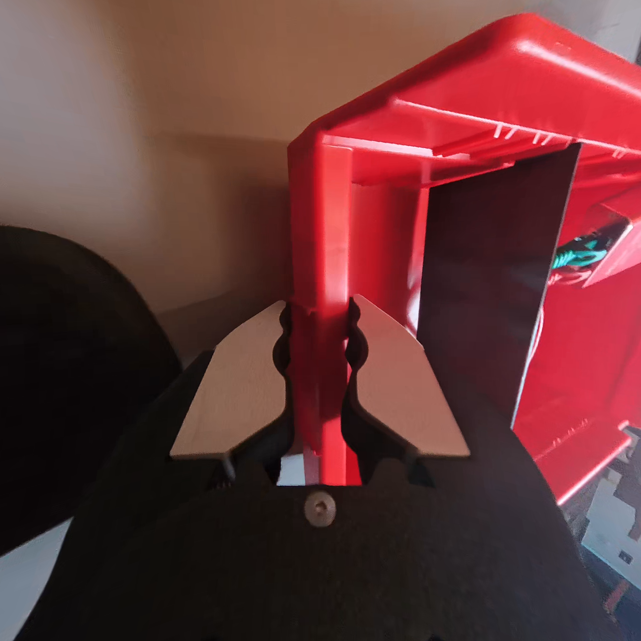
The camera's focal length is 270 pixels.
Operator: Say which is nearer to the lens: point (410, 276) or point (25, 340). Tell me briefly.
Robot: It looks like point (25, 340) is nearer.
Operator: Please tell me the depth of point (229, 14) as seen from the camera. Tell me briefly.
Robot: Around 0.11 meters.
Operator: Can you tell me whether point (354, 134) or point (374, 30) is closer to the camera? Tell me briefly.
Robot: Going with point (354, 134).
Operator: Give me the range from the camera to point (411, 153). Tell me briefly.
Robot: 0.11 meters.
